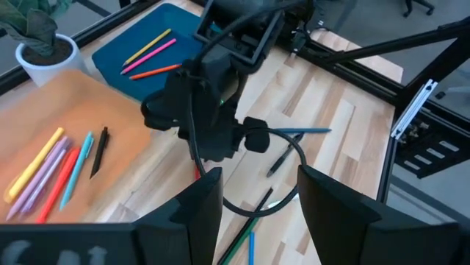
The camera's distance to the blue pen at column 89, row 140 comes out to 42.3 centimetres.
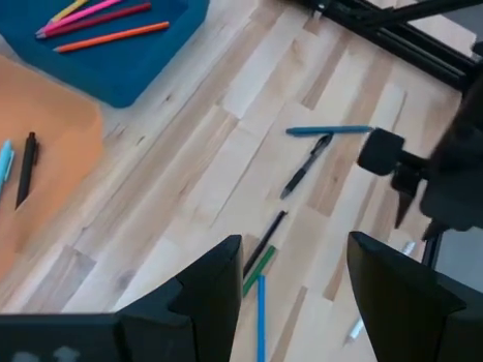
The camera's distance to the blue pen at column 5, row 160 comes out to 38.2 centimetres.
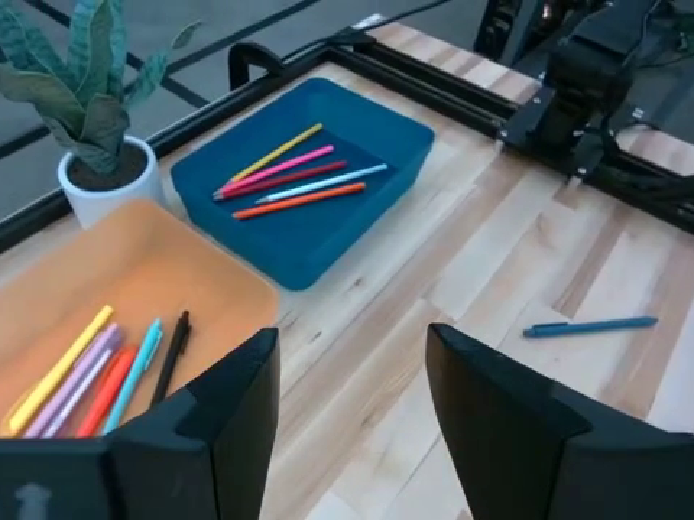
The camera's distance to the orange tray at column 138, row 265 comes out to 48.1 centimetres.
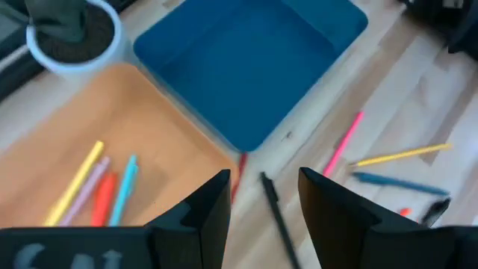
The camera's distance to the pink pencil at column 332, row 163 comes out to 33.5 centimetres.
